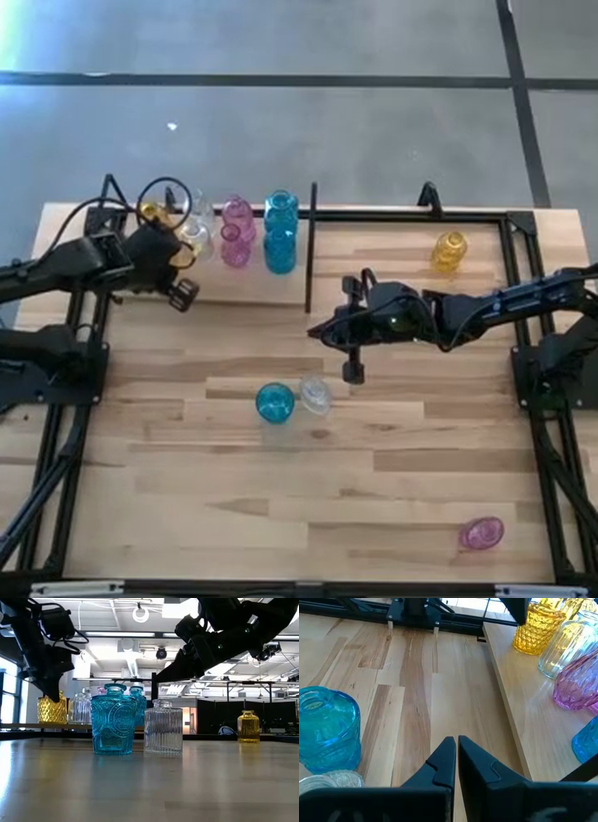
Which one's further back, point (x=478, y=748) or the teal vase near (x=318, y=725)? the teal vase near (x=318, y=725)
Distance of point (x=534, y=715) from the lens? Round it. approx. 28 cm
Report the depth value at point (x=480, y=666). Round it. approx. 42 cm
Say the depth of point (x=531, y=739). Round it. approx. 25 cm
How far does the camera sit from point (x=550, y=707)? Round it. approx. 29 cm
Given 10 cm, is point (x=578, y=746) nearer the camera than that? no
